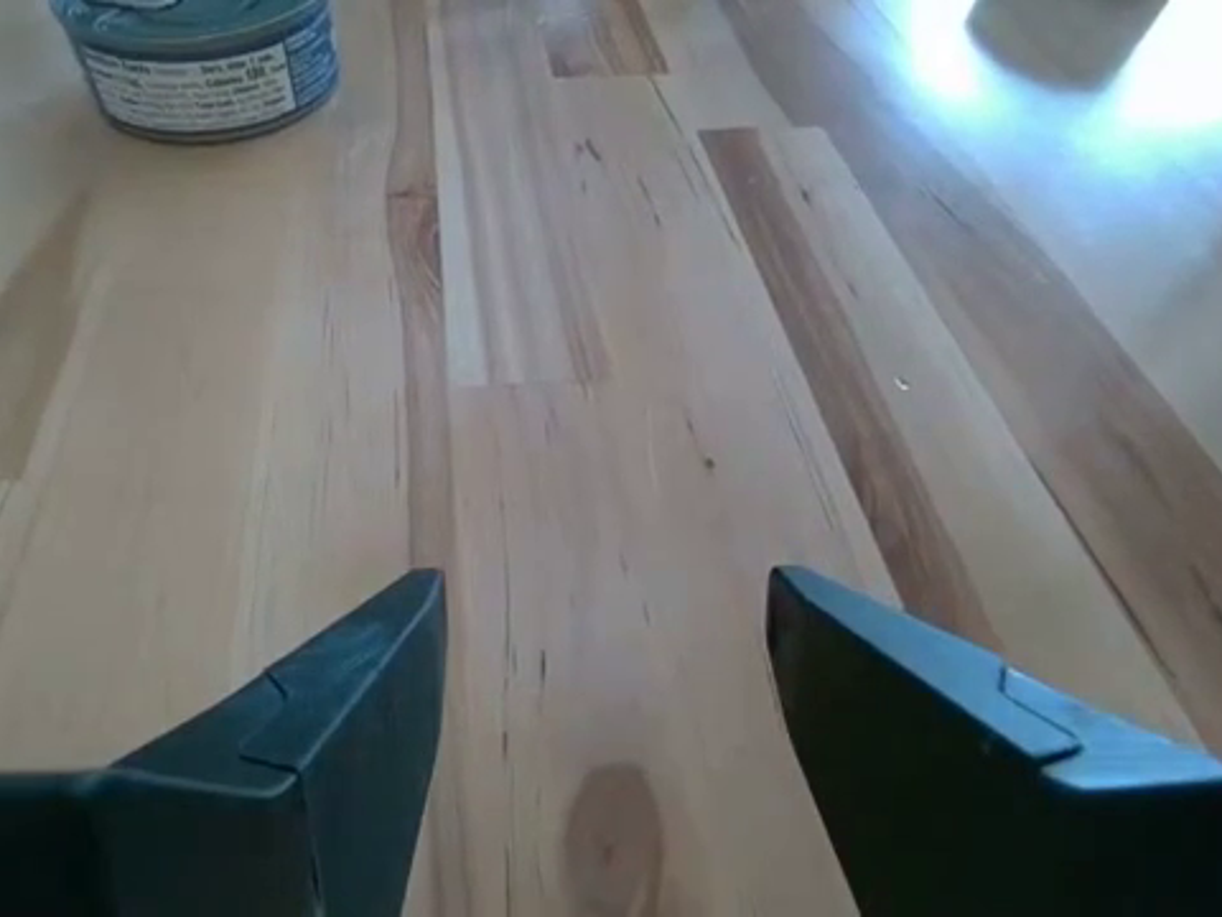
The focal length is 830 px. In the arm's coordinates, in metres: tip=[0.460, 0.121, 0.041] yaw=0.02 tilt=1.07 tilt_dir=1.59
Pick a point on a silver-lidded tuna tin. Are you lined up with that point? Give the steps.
Silver-lidded tuna tin: at (210, 72)
Spot straight below the gripper: (602, 746)
Offset right in the picture ≈ -0.111 m
Offset up in the picture ≈ 0.194 m
Picture right, in the arm's axes = (cos(yaw), sin(yaw)) = (cos(0.02), sin(0.02)) = (1.000, 0.020)
Picture up, in the arm's axes = (-sin(yaw), cos(yaw)) = (-0.020, 1.000)
Move = offset right × picture right + offset up × picture up = -0.111 × (1.000, 0.020) + 0.194 × (-0.020, 1.000) = (-0.115, 0.192) m
Target = tip + move = (0.460, 0.121) + (-0.115, 0.192) = (0.345, 0.313) m
Distance to move = √((-0.115)² + 0.192²) = 0.224 m
Lined up (within 0.02 m)? 0.224 ≥ 0.02, so no
